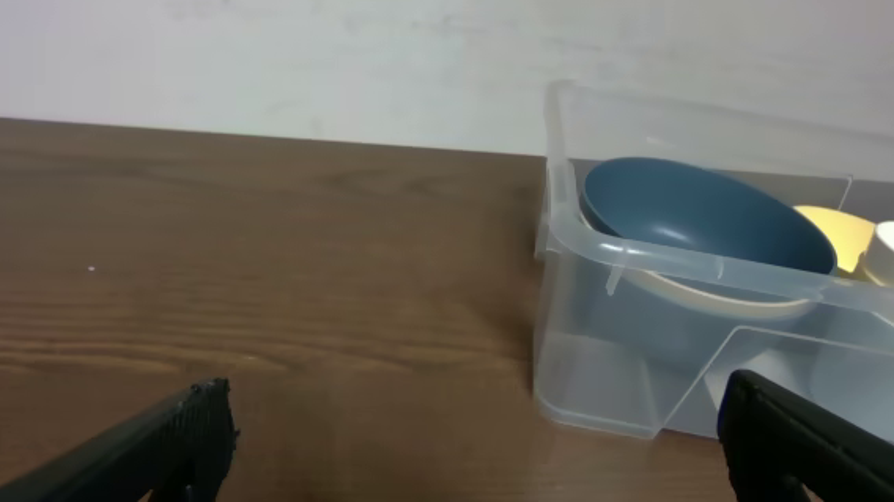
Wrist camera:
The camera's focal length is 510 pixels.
lateral move to align with the container at 628,370 = Right 8.7 cm.
the container at 628,370 depth along approach from fingertips = 13.9 cm.
